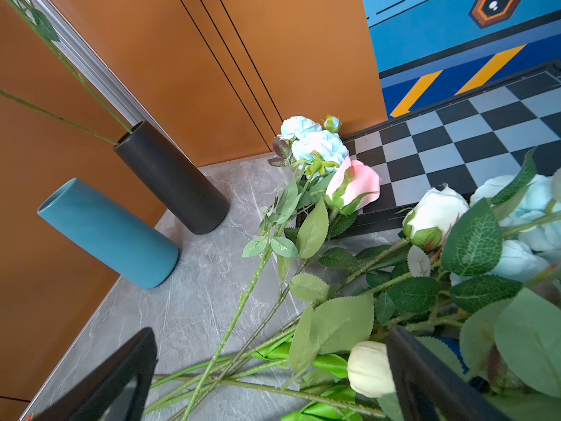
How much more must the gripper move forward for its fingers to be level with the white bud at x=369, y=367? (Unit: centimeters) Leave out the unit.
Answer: 4.1
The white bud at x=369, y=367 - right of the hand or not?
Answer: yes
